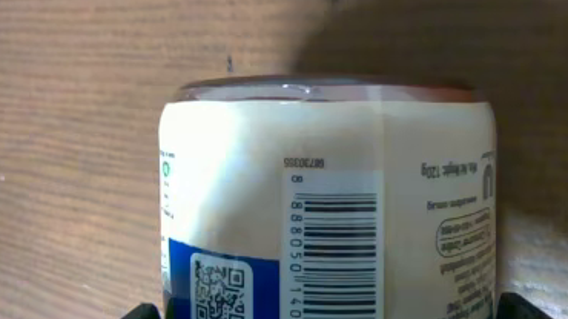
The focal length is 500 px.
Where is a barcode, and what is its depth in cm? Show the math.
Position in the image: (332, 284)
Endpoints: (284, 275), (381, 275)
Apparent size = 381 − 284 = 97 px
Actual size ≈ 1.5 cm
Distance from the camera = focal length × actual size ÷ apparent size = 500 × 1.5 ÷ 97 = 7.7 cm
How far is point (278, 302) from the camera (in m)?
0.08
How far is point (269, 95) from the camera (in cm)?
7.8
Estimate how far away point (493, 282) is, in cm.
9.7
